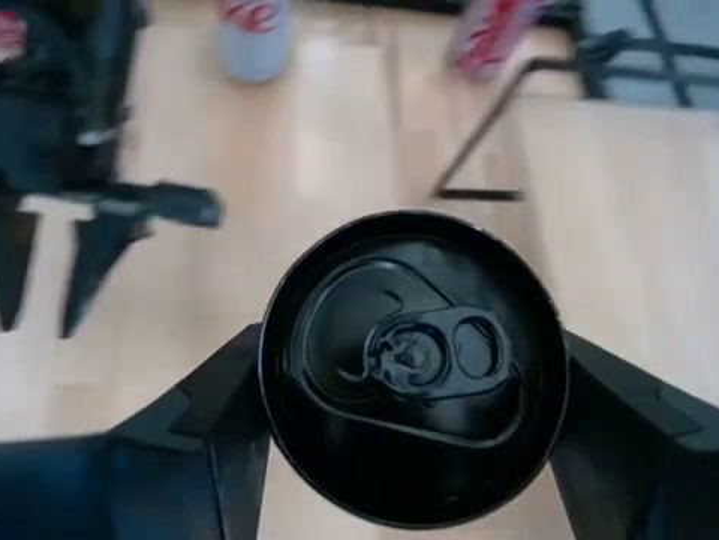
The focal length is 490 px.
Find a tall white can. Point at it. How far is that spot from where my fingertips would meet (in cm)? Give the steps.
Where the fingertips would meet: pixel (396, 354), depth ≈ 10.9 cm
Tall white can: pixel (246, 62), depth ≈ 44.9 cm
Forward = object depth - fingertip depth = 44.9 - 10.9 = 34.0 cm
Right of the fingertips ≈ -10.6 cm
Down from the fingertips ≈ -21.1 cm
Total distance = √(forward² + right² + down²) = √(34.0² + (-10.6)² + (-21.1)²) = 41.4 cm
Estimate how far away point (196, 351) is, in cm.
38.0
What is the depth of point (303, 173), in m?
0.455
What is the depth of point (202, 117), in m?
0.456
